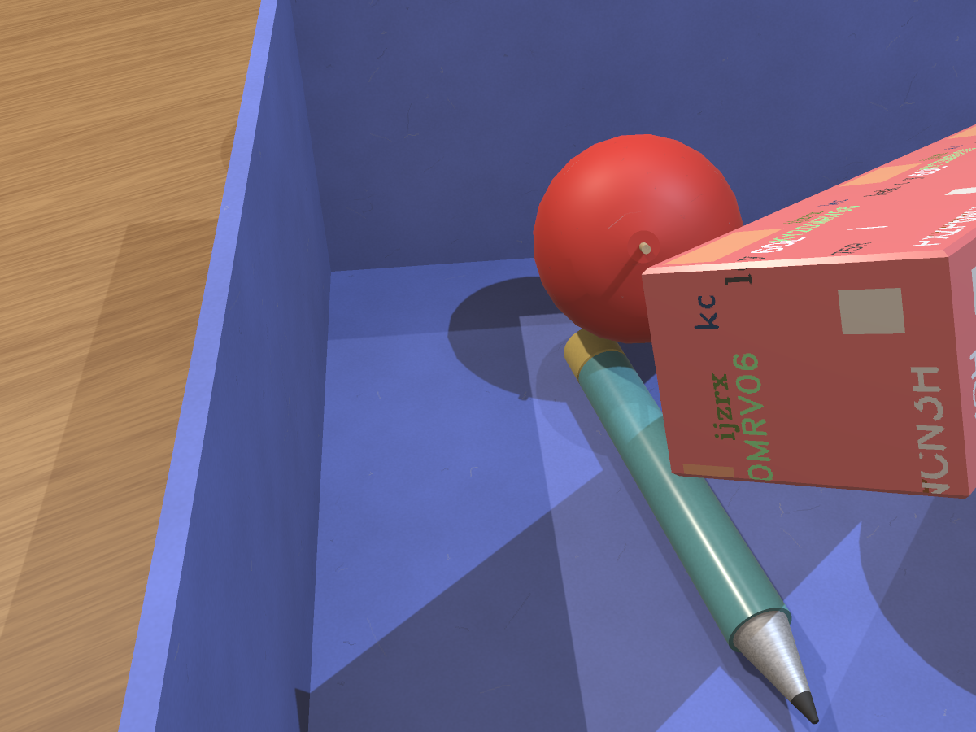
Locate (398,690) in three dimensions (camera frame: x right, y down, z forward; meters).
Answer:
(-0.022, 0.081, 0.271)

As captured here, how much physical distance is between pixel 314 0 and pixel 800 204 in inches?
7.78

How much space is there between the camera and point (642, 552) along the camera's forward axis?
0.301m

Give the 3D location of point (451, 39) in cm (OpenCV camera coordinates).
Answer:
(-1.2, -10.6, 35.0)

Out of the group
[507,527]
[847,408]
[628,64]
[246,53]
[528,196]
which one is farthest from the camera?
[246,53]

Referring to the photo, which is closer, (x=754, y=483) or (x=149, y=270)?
(x=754, y=483)

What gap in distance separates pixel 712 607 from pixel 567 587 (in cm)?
4.0

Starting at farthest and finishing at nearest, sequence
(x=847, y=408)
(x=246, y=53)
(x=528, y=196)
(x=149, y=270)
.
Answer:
(x=246, y=53) → (x=149, y=270) → (x=528, y=196) → (x=847, y=408)

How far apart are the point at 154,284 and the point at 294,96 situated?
4.63 inches

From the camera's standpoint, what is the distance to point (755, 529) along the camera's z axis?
306 mm

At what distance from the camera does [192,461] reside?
0.555 feet

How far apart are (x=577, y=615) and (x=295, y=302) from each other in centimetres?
11.4

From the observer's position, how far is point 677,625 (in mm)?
283

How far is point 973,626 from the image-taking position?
0.919ft

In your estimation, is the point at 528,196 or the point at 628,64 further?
the point at 528,196

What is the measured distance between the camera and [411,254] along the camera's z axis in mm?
404

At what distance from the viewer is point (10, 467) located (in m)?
0.341

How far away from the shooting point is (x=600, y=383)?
1.090 ft

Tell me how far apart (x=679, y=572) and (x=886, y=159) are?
18.8 cm

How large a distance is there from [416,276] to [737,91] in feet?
0.431

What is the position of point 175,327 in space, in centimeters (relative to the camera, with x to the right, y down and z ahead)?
(-11.3, -1.4, 39.2)

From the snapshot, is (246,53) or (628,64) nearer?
(628,64)

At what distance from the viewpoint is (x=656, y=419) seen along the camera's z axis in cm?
31.7
